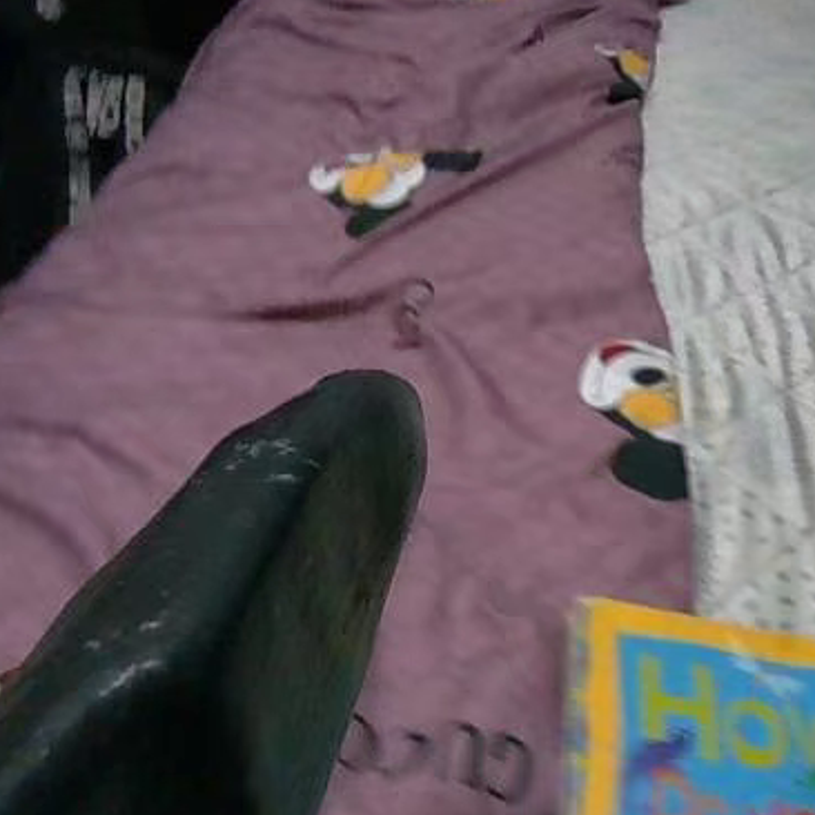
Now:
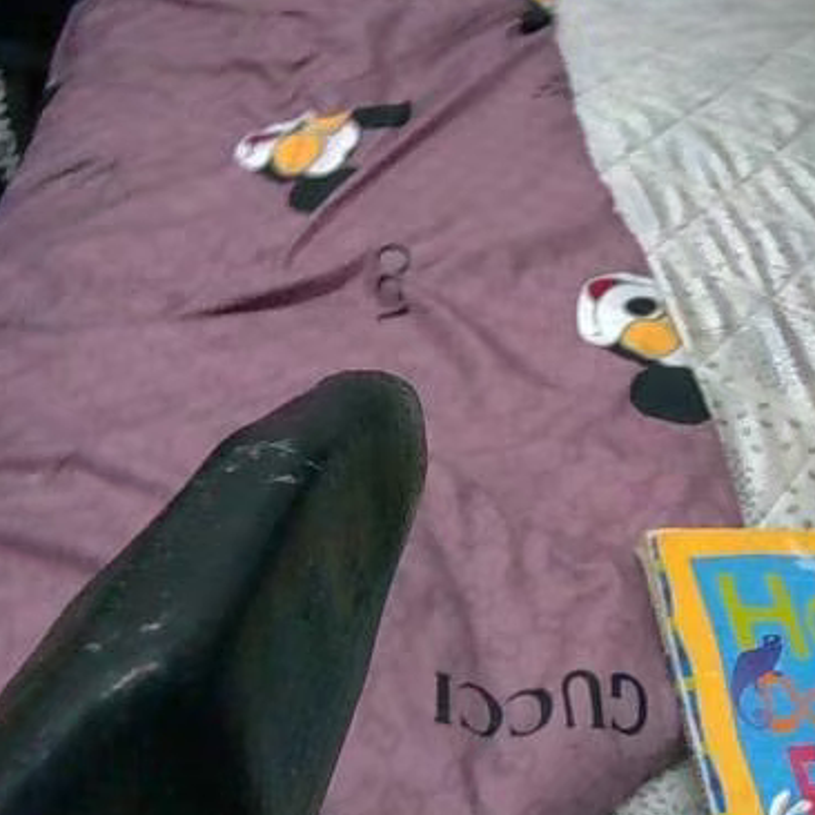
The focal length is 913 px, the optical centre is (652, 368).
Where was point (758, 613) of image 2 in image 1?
[674, 703]
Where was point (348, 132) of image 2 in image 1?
[416, 171]
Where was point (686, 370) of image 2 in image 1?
[678, 447]
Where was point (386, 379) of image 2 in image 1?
on the gripper
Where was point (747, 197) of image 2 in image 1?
[790, 288]
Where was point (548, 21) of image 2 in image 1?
[637, 95]
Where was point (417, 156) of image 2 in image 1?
[472, 202]
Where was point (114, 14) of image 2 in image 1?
[244, 40]
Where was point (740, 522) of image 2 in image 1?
[688, 607]
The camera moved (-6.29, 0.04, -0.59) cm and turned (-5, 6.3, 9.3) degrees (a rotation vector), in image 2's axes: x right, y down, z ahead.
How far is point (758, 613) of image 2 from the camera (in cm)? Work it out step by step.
Match in image 1: (674, 703)
Lens distortion: small
With the camera's turn undone = (674, 703) rotated by (5, -6.3, -9.3) degrees = (621, 616)
Shift in x = 621 - 758 = -137 px
Pixels from centre = 621 - 652 = -31 px
Depth = (focal length · move right - pixels from centre · move ahead) / shift = (913 · (-6.29) - (-31) · (-0.59)) / (-137) = (-5742.77 - 18.29) / (-137) = -5761.06 / (-137) = 42.1 cm
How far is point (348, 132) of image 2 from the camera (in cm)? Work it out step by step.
Match in image 1: (416, 171)
Lens distortion: small
With the camera's turn undone = (416, 171) rotated by (5, -6.3, -9.3) degrees = (261, 129)
Shift in x = 261 - 348 = -87 px
Pixels from centre = 261 - 652 = -391 px
Depth = (focal length · move right - pixels from centre · move ahead) / shift = (913 · (-6.29) - (-391) · (-0.59)) / (-87) = (-5742.77 - 230.69) / (-87) = -5973.46 / (-87) = 68.7 cm
